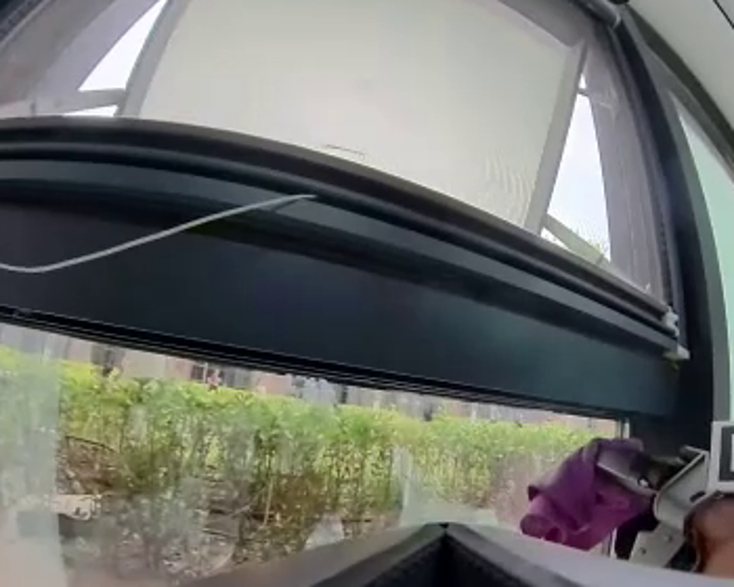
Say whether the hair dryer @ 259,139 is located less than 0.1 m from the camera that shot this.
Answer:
can't see any hair dryer
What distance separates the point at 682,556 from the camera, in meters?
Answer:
0.101 m
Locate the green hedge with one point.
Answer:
298,449
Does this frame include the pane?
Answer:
yes
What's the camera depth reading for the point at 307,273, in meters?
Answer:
0.194 m
